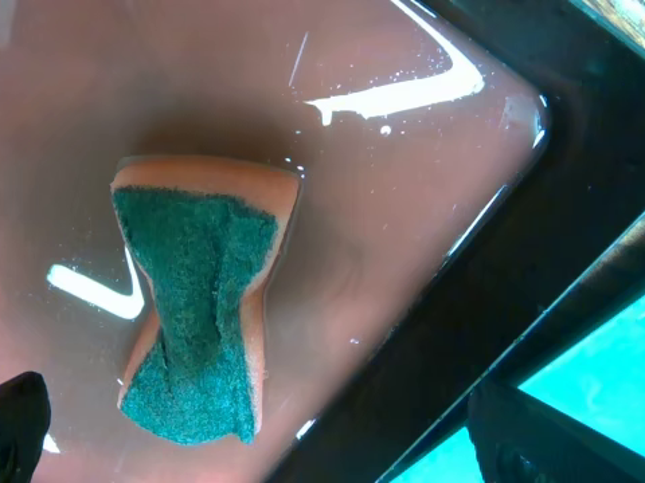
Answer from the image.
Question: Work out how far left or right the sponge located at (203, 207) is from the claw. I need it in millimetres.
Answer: 14 millimetres left

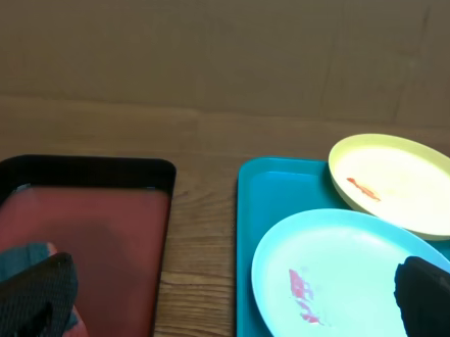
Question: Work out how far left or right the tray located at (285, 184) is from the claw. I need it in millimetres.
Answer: 60 millimetres right

